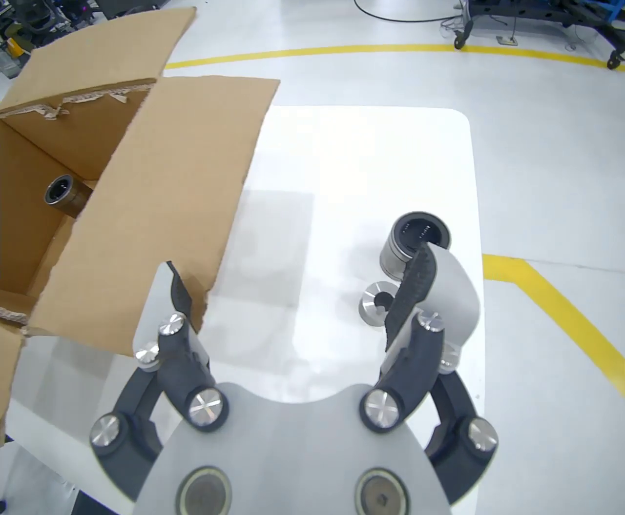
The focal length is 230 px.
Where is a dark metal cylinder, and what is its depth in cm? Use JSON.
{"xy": [60, 191], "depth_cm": 31.1}
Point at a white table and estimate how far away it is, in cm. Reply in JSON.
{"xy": [365, 161], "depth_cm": 33.1}
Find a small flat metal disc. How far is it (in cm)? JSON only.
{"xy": [375, 302], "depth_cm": 21.4}
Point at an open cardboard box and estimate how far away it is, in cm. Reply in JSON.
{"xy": [161, 186], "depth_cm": 15.2}
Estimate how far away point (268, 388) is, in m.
0.242
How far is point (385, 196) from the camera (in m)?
0.304
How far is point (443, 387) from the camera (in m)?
0.073
